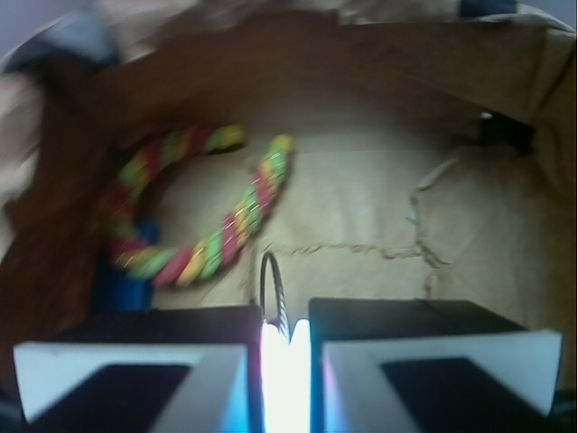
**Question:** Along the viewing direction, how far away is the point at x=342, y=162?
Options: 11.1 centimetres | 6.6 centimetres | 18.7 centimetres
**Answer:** 18.7 centimetres

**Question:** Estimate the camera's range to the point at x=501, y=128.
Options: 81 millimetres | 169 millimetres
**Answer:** 169 millimetres

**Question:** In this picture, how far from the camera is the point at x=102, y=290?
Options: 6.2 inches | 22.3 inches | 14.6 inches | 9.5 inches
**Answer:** 6.2 inches

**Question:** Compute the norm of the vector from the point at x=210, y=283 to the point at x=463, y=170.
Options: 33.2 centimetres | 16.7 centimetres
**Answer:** 16.7 centimetres

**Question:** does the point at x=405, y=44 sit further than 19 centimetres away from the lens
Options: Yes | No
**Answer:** No

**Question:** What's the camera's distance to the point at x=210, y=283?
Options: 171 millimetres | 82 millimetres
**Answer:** 171 millimetres

